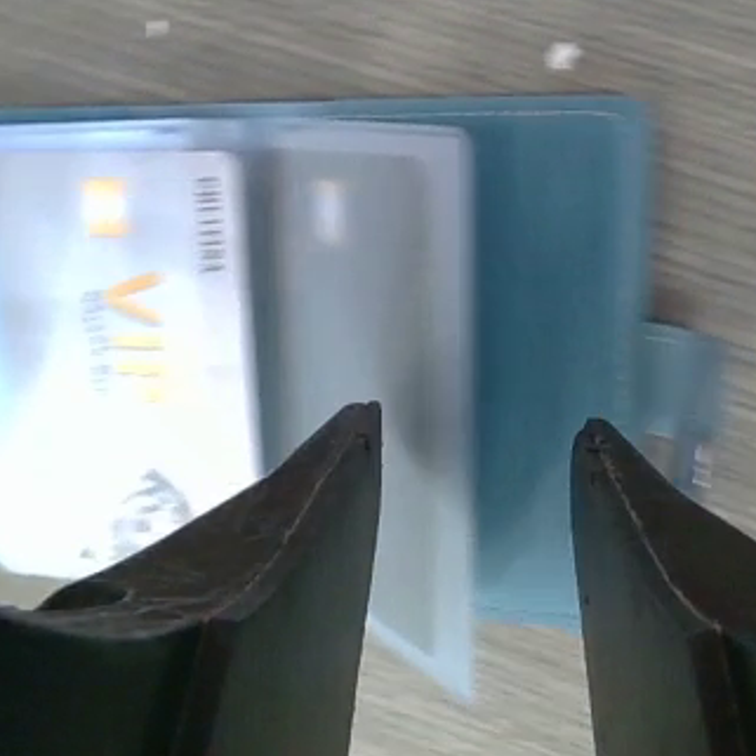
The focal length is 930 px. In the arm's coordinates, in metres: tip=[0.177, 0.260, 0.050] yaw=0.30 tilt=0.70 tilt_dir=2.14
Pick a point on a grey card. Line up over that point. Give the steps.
Grey card: pixel (373, 349)
Going straight down, the gripper lands at: (510, 386)
Offset right in the image ~ -0.025 m
Offset up in the image ~ 0.007 m
Image right, in the arm's axes = (cos(yaw), sin(yaw)) = (cos(0.30), sin(0.30)) = (0.955, 0.296)
Image up, in the arm's axes = (-sin(yaw), cos(yaw)) = (-0.296, 0.955)
Move = offset right * image right + offset up * image up = -0.025 * (0.955, 0.296) + 0.007 * (-0.296, 0.955) = (-0.026, -0.001) m
Goal = tip + move = (0.177, 0.260) + (-0.026, -0.001) = (0.151, 0.259) m
Length of the move = sqrt((-0.026)**2 + (-0.001)**2) = 0.026 m
Lined up before the move (within 0.02 m)? 0.026 >= 0.02, so no
